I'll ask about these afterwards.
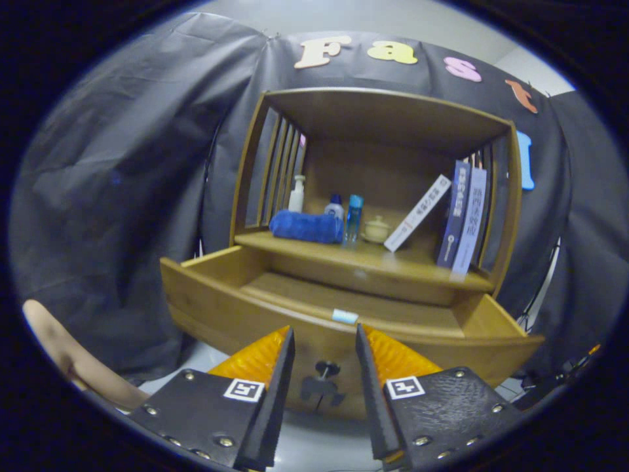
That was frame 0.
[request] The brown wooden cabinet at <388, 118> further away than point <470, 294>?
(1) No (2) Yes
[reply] (2) Yes
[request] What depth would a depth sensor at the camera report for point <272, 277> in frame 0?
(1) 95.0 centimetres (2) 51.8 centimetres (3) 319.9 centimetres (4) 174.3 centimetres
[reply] (2) 51.8 centimetres
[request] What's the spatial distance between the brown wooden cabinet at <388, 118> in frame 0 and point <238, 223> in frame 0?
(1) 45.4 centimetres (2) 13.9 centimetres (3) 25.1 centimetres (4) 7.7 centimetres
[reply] (1) 45.4 centimetres
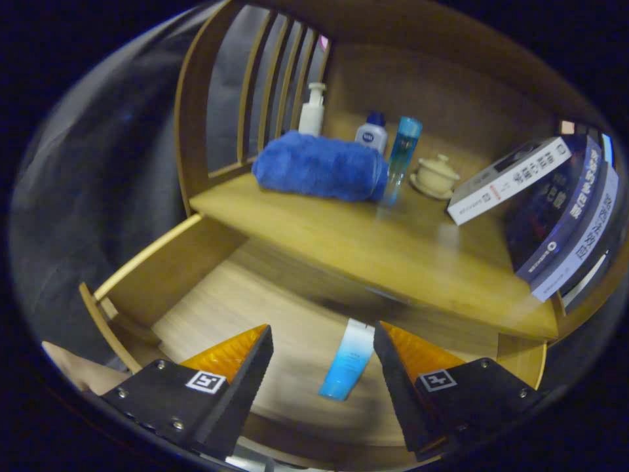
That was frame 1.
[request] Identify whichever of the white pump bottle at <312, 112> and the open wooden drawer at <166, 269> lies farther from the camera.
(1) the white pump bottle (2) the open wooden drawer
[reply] (1) the white pump bottle
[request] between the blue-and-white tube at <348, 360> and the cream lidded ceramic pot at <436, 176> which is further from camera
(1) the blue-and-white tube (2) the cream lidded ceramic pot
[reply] (2) the cream lidded ceramic pot
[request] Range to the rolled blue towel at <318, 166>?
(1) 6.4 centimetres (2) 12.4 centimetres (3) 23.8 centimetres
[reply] (3) 23.8 centimetres
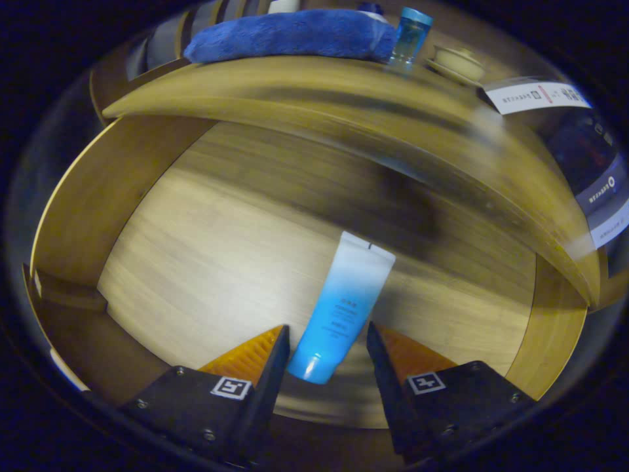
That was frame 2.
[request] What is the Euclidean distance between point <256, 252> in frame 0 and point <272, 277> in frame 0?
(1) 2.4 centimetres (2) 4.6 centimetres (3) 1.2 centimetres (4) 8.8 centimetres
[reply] (4) 8.8 centimetres
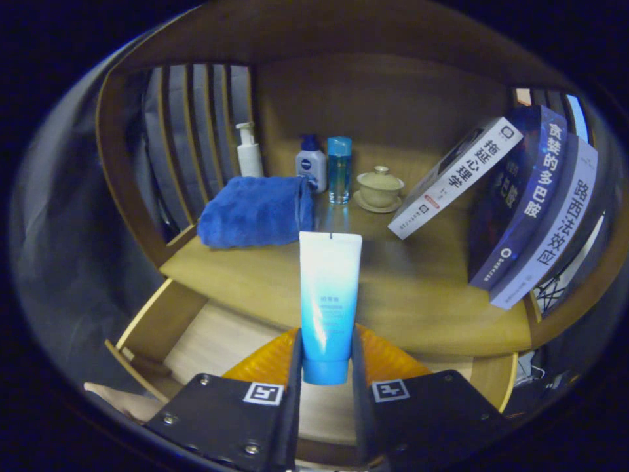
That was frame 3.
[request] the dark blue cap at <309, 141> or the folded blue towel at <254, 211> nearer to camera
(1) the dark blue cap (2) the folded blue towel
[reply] (2) the folded blue towel
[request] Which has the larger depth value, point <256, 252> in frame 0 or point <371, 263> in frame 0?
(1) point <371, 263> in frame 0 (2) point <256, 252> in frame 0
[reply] (2) point <256, 252> in frame 0
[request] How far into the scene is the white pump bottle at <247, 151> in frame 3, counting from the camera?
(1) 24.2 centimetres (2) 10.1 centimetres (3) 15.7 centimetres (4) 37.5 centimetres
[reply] (4) 37.5 centimetres
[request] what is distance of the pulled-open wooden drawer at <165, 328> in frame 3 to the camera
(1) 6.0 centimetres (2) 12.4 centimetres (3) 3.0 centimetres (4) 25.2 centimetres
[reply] (4) 25.2 centimetres
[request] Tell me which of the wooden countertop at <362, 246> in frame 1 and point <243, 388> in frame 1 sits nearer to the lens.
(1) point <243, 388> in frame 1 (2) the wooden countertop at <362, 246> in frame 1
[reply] (1) point <243, 388> in frame 1
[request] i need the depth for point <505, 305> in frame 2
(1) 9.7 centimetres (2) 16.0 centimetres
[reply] (2) 16.0 centimetres
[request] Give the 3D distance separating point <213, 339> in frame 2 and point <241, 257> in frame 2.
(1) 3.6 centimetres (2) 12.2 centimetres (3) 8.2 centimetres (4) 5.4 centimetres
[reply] (3) 8.2 centimetres
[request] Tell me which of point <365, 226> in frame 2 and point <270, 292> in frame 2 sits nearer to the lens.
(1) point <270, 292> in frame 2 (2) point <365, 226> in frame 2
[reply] (1) point <270, 292> in frame 2
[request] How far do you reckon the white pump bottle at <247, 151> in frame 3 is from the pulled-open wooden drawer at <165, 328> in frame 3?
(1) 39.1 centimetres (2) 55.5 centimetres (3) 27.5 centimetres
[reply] (1) 39.1 centimetres
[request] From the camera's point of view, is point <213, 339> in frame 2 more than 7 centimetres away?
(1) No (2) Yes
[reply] (2) Yes
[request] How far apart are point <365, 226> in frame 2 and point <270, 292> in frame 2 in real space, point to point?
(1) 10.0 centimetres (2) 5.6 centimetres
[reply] (1) 10.0 centimetres
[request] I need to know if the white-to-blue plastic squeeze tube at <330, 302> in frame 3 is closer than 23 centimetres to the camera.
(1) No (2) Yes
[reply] (2) Yes
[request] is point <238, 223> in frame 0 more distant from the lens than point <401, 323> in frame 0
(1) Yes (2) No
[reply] (1) Yes
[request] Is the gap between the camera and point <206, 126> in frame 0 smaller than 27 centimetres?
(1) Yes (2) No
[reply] (2) No
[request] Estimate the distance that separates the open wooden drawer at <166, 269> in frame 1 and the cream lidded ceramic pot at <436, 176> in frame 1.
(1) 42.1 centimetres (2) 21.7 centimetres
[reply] (1) 42.1 centimetres
